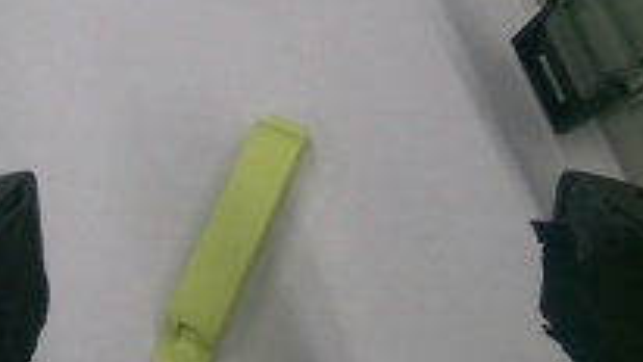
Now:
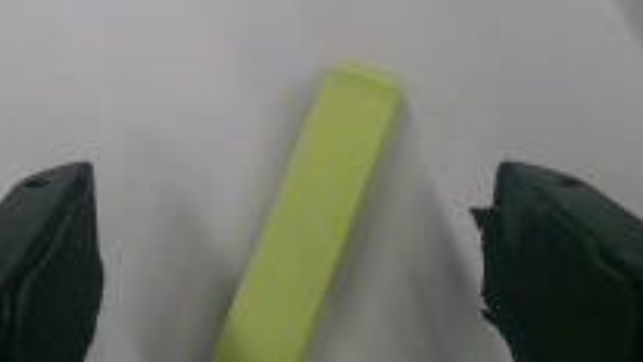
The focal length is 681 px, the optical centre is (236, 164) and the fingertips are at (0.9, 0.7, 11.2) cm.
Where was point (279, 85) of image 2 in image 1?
[223, 131]
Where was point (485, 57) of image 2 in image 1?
[370, 119]
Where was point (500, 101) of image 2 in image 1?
[380, 150]
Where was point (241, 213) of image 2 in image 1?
[190, 220]
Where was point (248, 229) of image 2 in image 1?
[193, 233]
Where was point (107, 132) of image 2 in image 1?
[98, 159]
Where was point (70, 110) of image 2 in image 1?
[72, 142]
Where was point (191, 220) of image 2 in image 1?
[151, 226]
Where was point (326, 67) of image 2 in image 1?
[257, 119]
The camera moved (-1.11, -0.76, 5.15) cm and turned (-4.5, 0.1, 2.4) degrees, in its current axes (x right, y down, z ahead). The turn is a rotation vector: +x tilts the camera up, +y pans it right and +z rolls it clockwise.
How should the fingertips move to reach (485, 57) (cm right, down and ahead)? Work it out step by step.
Same point in image 1: (370, 119)
Lens distortion: small
Corrected for the turn = (370, 119) rotated by (4.5, -0.1, -2.4) degrees = (367, 59)
Disparity in x = 367 − 485 = -118 px
Pixels from centre = 367 − 236 = 131 px
Depth = (focal length × move right − pixels from centre × move ahead) ÷ disparity = (681 × (-1.11) − 131 × 5.15) ÷ (-118) = (-755.91 − 674.65) ÷ (-118) = -1430.56 ÷ (-118) = 12.1 cm
Right of the camera = (x − centre x) × depth ÷ focal length = (485 − 236) × 12.1 ÷ 681 = 4.4 cm
Down from the camera = (y − centre y) × depth ÷ focal length = (57 − 164) × 12.1 ÷ 681 = -1.9 cm
From the fingertips = (right, down, depth) − fingertips = (4.4, -1.9, 12.1) − (0.9, 0.7, 11.2) = (3.5, -2.6, 0.9) cm
Between the fingers? no
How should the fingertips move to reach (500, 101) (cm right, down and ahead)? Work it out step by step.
Same point in image 1: (380, 150)
Lens distortion: small
Corrected for the turn = (380, 150) rotated by (4.5, -0.1, -2.4) degrees = (378, 90)
Disparity in x = 378 − 500 = -122 px
Pixels from centre = 378 − 236 = 142 px
Depth = (focal length × move right − pixels from centre × move ahead) ÷ disparity = (681 × (-1.11) − 142 × 5.15) ÷ (-122) = (-755.91 − 731.3) ÷ (-122) = -1487.21 ÷ (-122) = 12.2 cm
Right of the camera = (x − centre x) × depth ÷ focal length = (500 − 236) × 12.2 ÷ 681 = 4.7 cm
Down from the camera = (y − centre y) × depth ÷ focal length = (101 − 164) × 12.2 ÷ 681 = -1.1 cm
From the fingertips = (right, down, depth) − fingertips = (4.7, -1.1, 12.2) − (0.9, 0.7, 11.2) = (3.8, -1.8, 1.0) cm
Between the fingers? maybe
